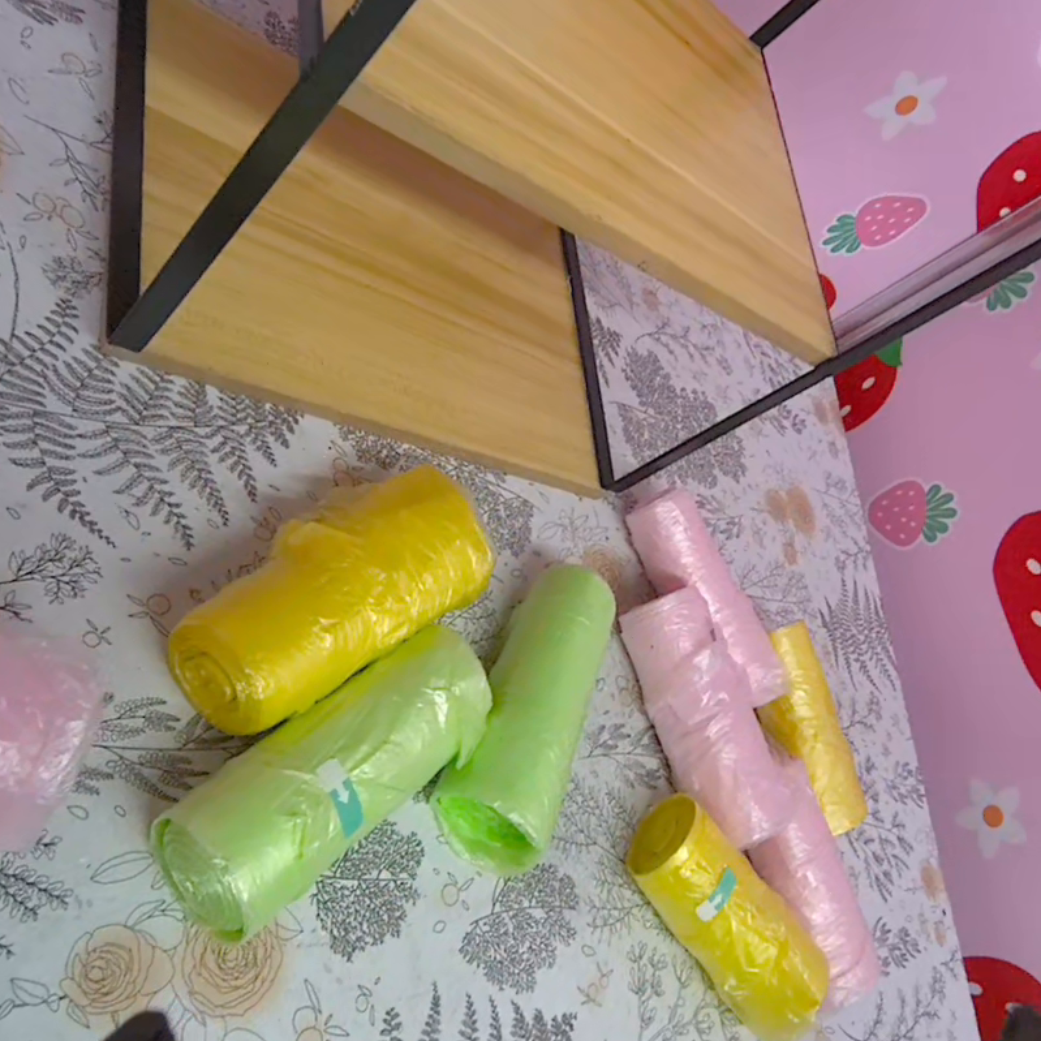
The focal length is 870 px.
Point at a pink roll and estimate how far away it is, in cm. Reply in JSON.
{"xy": [667, 527], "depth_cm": 53.4}
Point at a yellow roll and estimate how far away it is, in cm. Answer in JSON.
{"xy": [381, 564], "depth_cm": 36.6}
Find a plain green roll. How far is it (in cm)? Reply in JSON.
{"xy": [502, 792], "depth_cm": 38.0}
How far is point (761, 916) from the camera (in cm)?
46.0
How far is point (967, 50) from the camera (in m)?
0.668
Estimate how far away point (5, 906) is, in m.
0.277
